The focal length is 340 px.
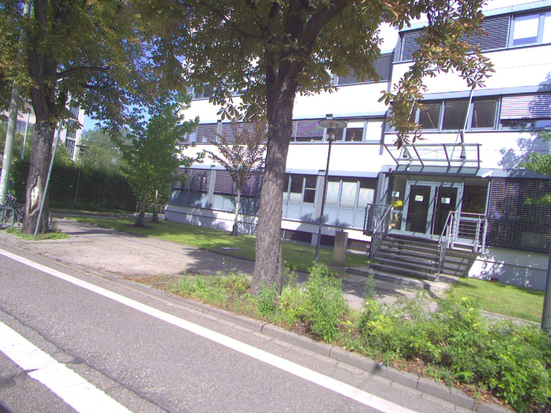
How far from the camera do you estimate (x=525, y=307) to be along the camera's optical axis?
8.11 m

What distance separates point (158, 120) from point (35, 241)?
8.78 meters

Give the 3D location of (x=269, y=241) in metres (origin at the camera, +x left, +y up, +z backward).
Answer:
(0.11, -0.56, -5.62)

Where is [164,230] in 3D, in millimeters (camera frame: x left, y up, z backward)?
(5272, -1119, -16125)

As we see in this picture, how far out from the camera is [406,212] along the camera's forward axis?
48.1 feet

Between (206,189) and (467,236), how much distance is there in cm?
1613

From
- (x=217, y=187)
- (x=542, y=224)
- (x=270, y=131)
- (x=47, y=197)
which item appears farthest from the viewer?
(x=217, y=187)

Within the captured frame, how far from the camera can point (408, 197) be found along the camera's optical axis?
14.6 metres

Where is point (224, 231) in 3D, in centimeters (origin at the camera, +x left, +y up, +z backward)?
(292, -141, -1952)

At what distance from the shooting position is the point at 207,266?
8.93 metres

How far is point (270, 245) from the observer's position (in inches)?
221

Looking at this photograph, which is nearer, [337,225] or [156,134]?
[156,134]

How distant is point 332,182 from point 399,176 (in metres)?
3.65

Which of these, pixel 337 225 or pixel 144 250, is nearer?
pixel 144 250

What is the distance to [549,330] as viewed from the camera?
6.51 meters

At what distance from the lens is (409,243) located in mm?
14331

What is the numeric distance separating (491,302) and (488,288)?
201 cm

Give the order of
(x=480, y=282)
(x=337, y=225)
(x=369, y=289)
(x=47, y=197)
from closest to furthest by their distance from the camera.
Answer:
(x=369, y=289)
(x=47, y=197)
(x=480, y=282)
(x=337, y=225)

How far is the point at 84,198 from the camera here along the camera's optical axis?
83.3 feet

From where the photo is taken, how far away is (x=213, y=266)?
892 centimetres

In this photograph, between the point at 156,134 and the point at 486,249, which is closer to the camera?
the point at 486,249

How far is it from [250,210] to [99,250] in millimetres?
12466

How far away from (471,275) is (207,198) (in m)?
16.3
